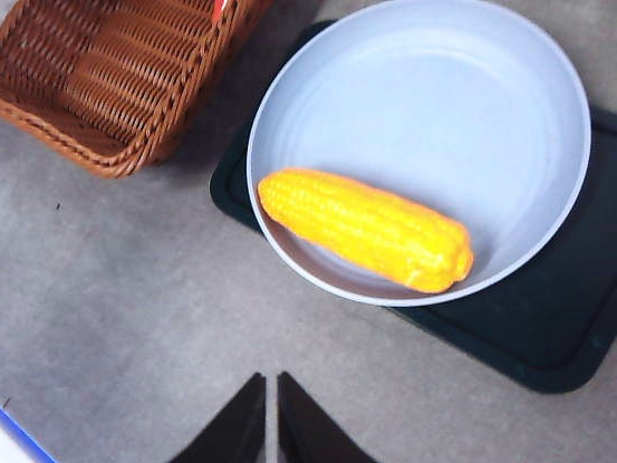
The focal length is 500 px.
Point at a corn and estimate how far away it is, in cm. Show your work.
Location: (389, 234)
Edges: (260, 183), (470, 268)
Apparent span = √((470 - 260)² + (268 - 183)²) = 227 px
True span ≈ 13.5 cm
Distance from the camera = focal length × true span / apparent span = 500 × 13.5 / 227 = 29.7 cm
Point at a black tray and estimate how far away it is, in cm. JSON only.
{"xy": [541, 326], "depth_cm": 28.1}
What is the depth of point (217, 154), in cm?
38.2
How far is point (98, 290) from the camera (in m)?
0.384
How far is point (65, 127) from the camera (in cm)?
37.4
